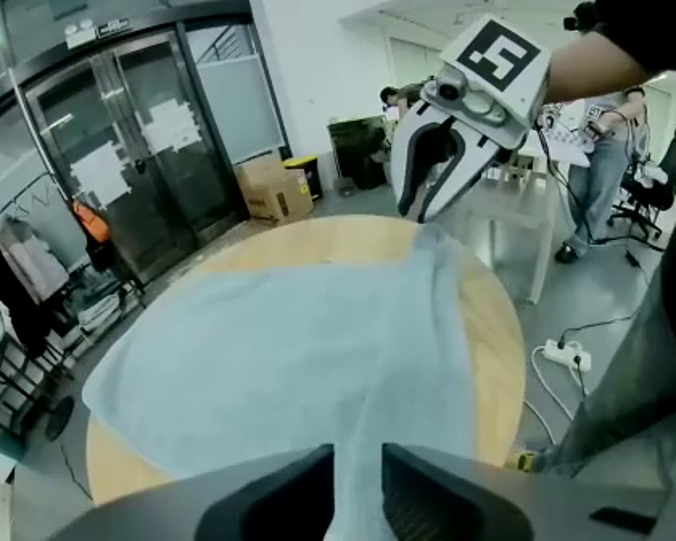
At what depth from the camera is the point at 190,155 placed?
2.455 meters

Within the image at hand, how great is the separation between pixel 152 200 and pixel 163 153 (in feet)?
1.636

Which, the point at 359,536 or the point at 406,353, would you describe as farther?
the point at 406,353

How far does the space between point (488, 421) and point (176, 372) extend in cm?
33.9

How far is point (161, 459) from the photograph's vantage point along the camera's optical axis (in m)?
0.162

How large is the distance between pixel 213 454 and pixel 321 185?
3.227 meters

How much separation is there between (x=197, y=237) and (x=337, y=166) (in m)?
1.909

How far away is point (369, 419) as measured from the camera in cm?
15.6

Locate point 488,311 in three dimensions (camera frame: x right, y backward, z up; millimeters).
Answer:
(154, -220, -37)

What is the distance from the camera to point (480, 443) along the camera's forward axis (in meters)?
0.122

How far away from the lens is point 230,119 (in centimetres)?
268.8

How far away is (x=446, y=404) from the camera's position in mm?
151

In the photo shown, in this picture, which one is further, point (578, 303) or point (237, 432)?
point (578, 303)

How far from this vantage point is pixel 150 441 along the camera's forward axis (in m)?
0.181

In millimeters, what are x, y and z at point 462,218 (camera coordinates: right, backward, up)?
(606, -1133, 278)

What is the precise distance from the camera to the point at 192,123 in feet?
7.763

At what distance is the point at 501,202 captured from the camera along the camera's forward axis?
1058 mm

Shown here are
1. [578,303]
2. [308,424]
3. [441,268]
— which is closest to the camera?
[308,424]

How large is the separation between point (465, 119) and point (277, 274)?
30.0 cm

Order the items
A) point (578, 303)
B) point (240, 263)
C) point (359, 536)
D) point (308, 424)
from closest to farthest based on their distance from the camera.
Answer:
point (359, 536), point (308, 424), point (240, 263), point (578, 303)

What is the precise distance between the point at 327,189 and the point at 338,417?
3.347 meters

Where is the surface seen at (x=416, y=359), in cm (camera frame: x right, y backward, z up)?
(6.7, -19.1, -7.5)

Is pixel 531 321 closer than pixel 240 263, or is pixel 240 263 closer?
pixel 240 263
